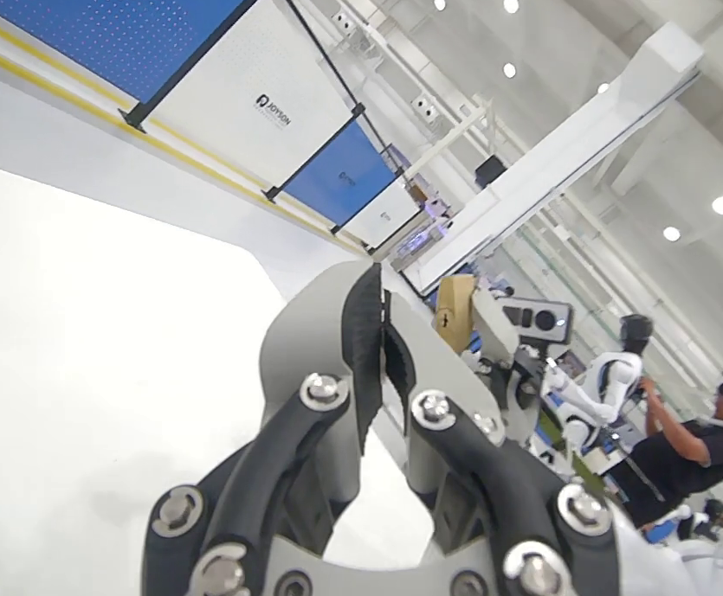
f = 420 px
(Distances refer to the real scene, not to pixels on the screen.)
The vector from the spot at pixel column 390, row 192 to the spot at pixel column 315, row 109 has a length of 6.2 feet.
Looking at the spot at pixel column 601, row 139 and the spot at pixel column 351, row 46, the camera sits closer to the spot at pixel column 601, row 139.
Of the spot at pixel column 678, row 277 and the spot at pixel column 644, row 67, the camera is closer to the spot at pixel column 644, row 67.
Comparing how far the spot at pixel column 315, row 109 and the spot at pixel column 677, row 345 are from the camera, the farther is the spot at pixel column 677, row 345.
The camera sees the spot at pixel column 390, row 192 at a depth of 16.4 feet.
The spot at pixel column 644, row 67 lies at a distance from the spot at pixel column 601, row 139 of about 3.4 feet.
